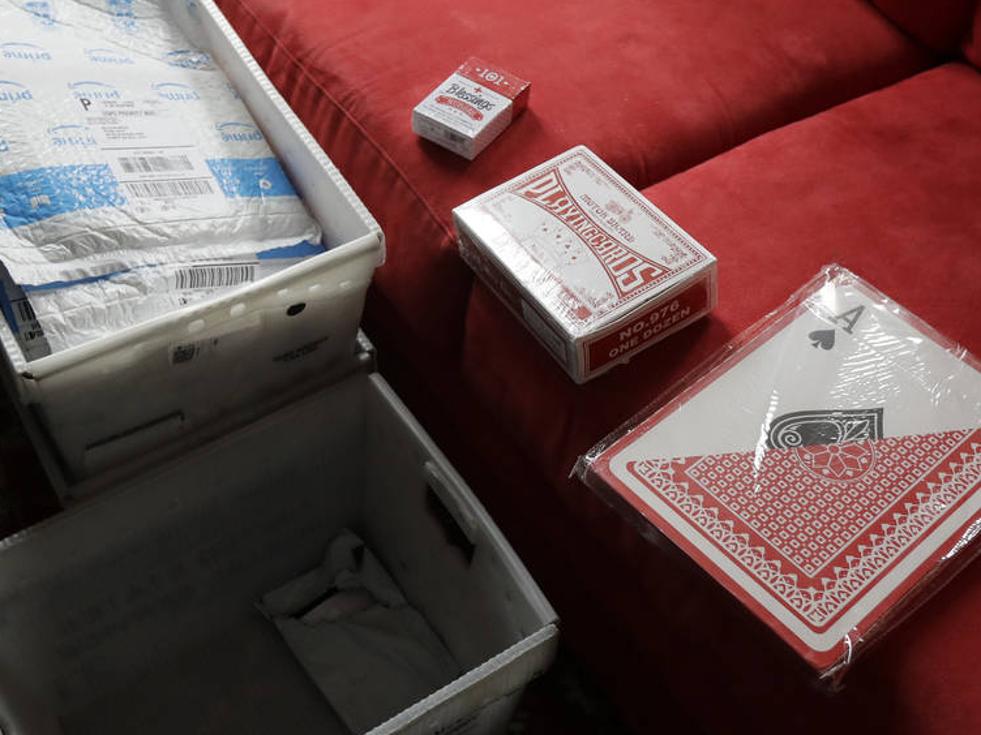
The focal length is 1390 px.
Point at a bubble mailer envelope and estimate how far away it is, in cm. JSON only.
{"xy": [88, 119], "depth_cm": 102.9}
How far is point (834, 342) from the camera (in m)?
0.977
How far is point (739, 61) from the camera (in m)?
1.182
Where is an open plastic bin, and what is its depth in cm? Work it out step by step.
Position in the image: (211, 332)
Edges: (5, 374), (380, 239)
Size in the image = sqrt((380 - 5)**2 + (374 - 239)**2) = 399 px
True size ~ 29.0 cm
Distance = focal length * true size / size in the image = 1390 * 29.0 / 399 = 101.0 cm
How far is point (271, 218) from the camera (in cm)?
104.0
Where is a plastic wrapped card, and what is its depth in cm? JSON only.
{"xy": [835, 467], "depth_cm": 91.6}
